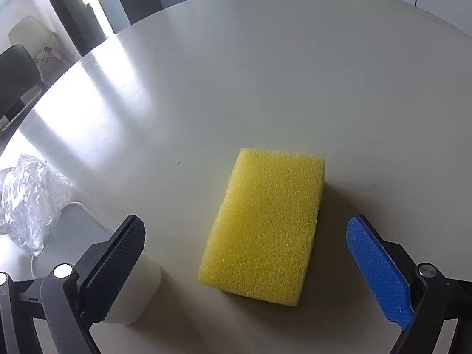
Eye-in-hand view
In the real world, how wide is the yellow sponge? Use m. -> approx. 0.056 m
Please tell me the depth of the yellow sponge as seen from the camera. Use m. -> approx. 0.136 m
